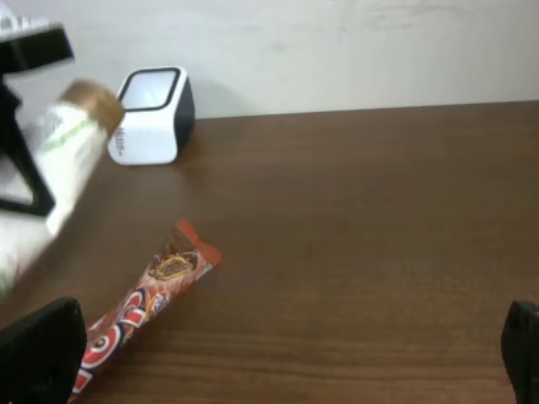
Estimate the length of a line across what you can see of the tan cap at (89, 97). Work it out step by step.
Physical size ≈ 4.4 cm
Opposite edges: (72, 84), (120, 120)
Apparent size = √((120 - 72)² + (120 - 84)²) = 60 px
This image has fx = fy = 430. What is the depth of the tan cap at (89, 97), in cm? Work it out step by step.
Distance = focal length · physical size / apparent size = 430 · 4.4 / 60 = 31.5 cm
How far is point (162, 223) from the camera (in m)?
0.42
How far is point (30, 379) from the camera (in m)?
0.08
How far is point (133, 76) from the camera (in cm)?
57.7
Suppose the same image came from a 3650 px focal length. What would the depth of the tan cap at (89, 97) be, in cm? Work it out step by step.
Distance = focal length · physical size / apparent size = 3650 · 4.4 / 60 = 267.7 cm
